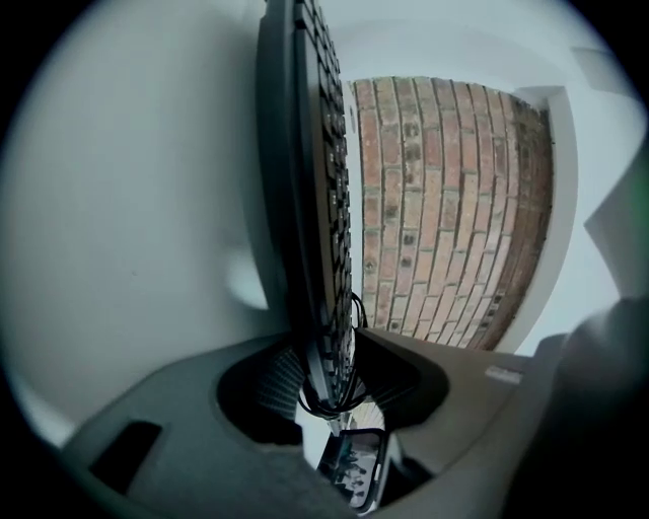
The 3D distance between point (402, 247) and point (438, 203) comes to 184 mm.
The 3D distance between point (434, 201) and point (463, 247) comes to 193 mm.
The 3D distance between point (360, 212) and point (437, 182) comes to 257 mm.
